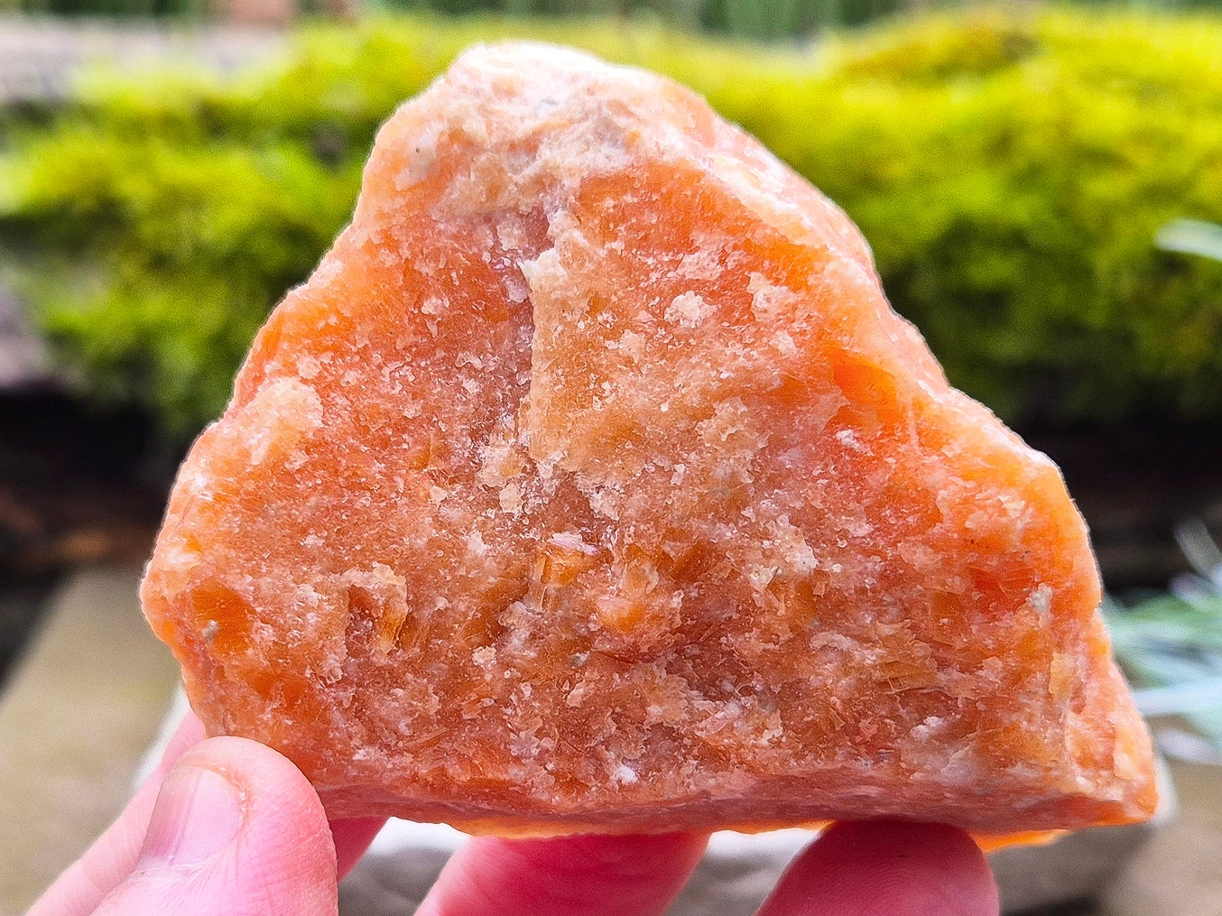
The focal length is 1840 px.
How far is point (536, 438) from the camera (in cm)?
17.5
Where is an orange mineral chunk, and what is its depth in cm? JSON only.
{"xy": [632, 504], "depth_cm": 17.4}
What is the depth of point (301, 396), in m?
0.176
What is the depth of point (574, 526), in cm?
17.6
